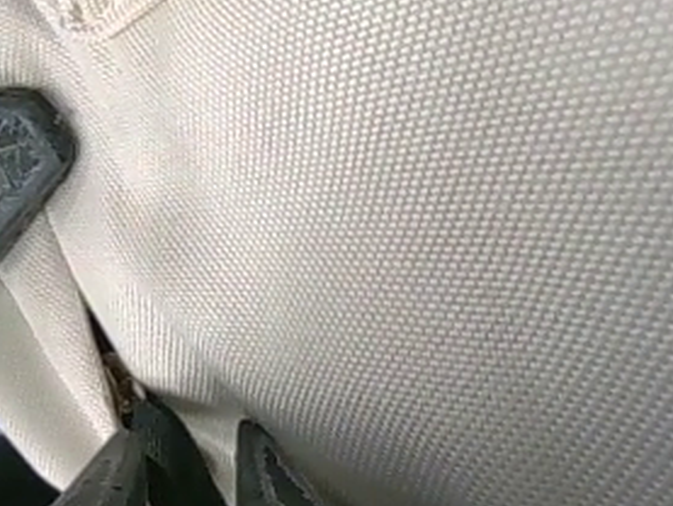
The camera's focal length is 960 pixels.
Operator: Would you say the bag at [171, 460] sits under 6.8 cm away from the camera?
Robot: no
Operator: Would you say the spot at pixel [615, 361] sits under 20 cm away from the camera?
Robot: yes
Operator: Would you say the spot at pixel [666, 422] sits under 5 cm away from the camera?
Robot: no
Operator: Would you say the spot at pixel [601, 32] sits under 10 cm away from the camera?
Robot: yes
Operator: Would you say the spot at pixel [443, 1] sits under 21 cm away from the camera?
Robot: yes
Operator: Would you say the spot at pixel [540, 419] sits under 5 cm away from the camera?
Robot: no
